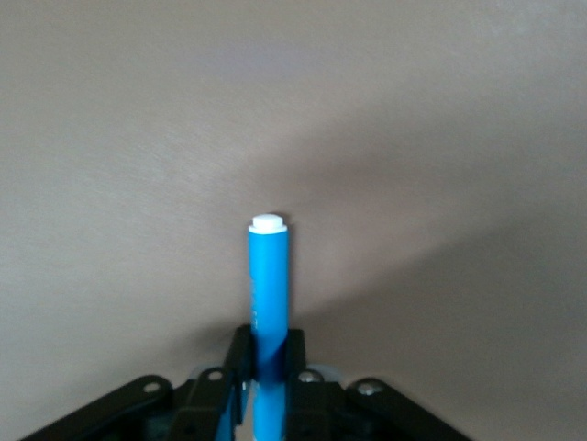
Estimate the distance from the camera to the point at 175,250. Report lengths in inches. 6.2
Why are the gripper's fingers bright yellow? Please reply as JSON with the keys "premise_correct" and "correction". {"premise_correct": false, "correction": "The gripper's fingers are black, not bright yellow."}
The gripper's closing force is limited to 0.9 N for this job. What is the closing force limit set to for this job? 0.9 N
Please report the distance between the lens and the point at 433,197. Report lengths in inches. 5.7
I want to know how far the point at 522,110 is from the camera. Report lengths in inches. 5.5
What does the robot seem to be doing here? Gripping a pen-like object
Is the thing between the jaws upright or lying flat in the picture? It appears upright in the picture, with one end pointing to the top.
